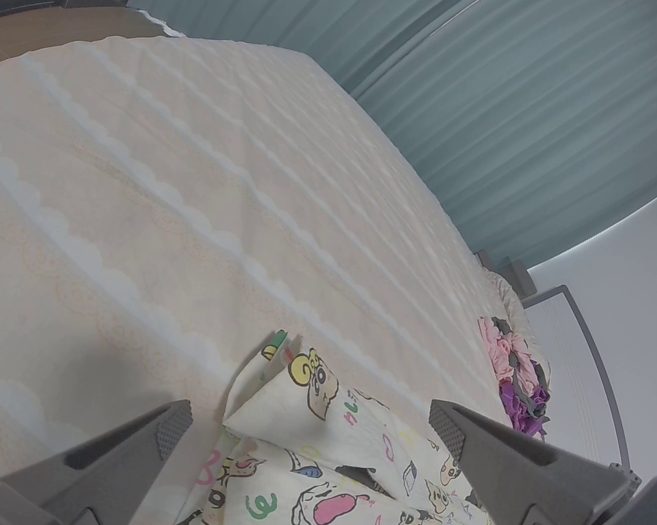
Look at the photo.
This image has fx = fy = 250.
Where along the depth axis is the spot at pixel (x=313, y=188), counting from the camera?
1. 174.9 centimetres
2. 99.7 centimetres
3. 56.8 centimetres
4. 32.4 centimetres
4.
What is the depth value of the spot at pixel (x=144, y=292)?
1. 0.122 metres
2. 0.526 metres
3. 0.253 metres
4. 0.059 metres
1.
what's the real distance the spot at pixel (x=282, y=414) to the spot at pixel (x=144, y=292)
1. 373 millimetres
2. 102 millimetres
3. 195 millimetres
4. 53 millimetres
2.
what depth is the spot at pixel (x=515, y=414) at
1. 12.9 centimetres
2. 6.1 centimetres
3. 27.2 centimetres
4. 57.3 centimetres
4.
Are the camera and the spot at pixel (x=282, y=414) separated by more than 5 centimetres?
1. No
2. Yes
2.
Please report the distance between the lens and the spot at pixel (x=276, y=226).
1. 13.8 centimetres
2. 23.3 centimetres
2.
